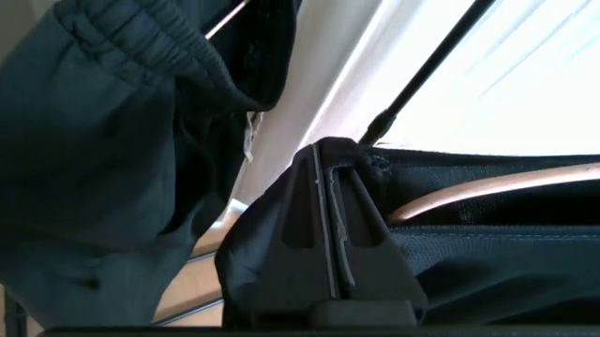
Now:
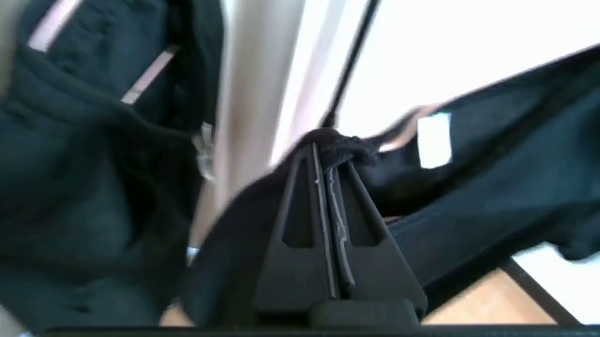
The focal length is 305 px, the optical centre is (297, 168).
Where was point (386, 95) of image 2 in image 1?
[434, 102]
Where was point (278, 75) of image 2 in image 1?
[334, 56]
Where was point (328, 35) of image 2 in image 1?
[399, 23]
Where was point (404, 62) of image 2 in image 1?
[465, 71]
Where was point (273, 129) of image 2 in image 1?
[310, 113]
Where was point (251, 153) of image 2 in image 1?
[281, 133]
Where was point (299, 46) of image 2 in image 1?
[365, 29]
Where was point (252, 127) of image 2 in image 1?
[290, 106]
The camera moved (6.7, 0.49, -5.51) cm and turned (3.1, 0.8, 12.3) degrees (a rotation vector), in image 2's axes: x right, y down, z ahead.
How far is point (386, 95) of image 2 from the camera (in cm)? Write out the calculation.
Match in image 1: (434, 102)
Lens distortion: small
Corrected for the turn = (434, 102) rotated by (-3.1, -0.8, -12.3) degrees = (412, 93)
Shift in x = 412 - 386 = 26 px
Pixels from centre = 412 - 297 = 115 px
Depth = (focal length * move right - pixels from centre * move ahead) / shift = (305 * 6.7 - 115 * (-5.51)) / 26 = (2043.5 - (-633.65)) / 26 = 2677.15 / 26 = 103.0 cm
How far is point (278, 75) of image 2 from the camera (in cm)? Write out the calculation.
Match in image 1: (334, 56)
Lens distortion: small
Corrected for the turn = (334, 56) rotated by (-3.1, -0.8, -12.3) degrees = (307, 70)
Shift in x = 307 - 278 = 29 px
Pixels from centre = 307 - 297 = 10 px
Depth = (focal length * move right - pixels from centre * move ahead) / shift = (305 * 6.7 - 10 * (-5.51)) / 29 = (2043.5 - (-55.1)) / 29 = 2098.6 / 29 = 72.4 cm
